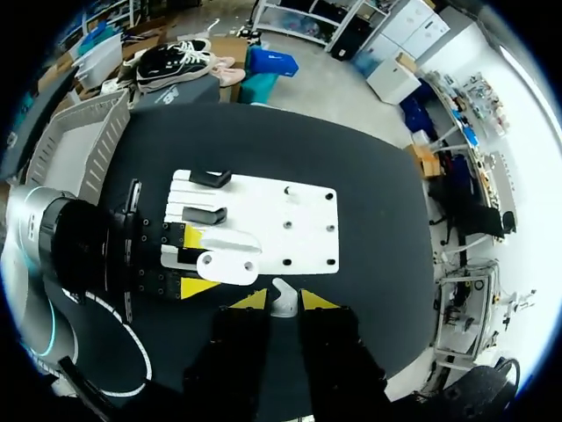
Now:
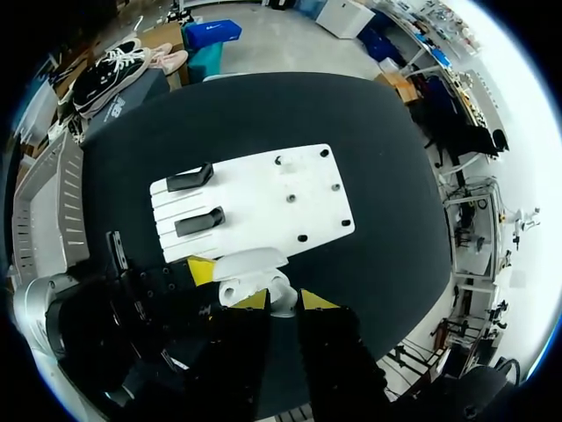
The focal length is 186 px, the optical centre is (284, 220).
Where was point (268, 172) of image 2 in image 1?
[275, 196]
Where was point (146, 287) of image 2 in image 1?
[143, 232]
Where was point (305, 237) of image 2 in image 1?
[289, 262]
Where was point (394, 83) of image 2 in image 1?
[421, 156]
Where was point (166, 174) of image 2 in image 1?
[191, 167]
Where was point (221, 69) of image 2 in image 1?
[269, 99]
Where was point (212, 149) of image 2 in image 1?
[236, 162]
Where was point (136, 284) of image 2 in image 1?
[136, 226]
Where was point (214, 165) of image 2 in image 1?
[233, 175]
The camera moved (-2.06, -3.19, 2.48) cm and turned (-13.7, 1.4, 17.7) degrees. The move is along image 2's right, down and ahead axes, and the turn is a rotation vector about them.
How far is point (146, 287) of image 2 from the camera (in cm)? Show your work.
Same point in image 1: (143, 232)
Lens distortion: too large to triangulate
Depth by eye ≈ 10.1 cm
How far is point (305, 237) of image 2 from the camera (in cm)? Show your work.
Same point in image 1: (289, 262)
Lens distortion: small
Corrected for the turn = (289, 262) rotated by (13.7, -1.4, -17.7) degrees = (290, 215)
Disparity in y = 215 − 237 = -22 px
Pixels from centre = 215 − 220 = -5 px
Depth = (focal length × move down − pixels from centre × move ahead) / disparity = (186 × (-3.19) − (-5) × 2.48) / (-22) = (-593.34 − (-12.4)) / (-22) = -580.94 / (-22) = 26.4 cm
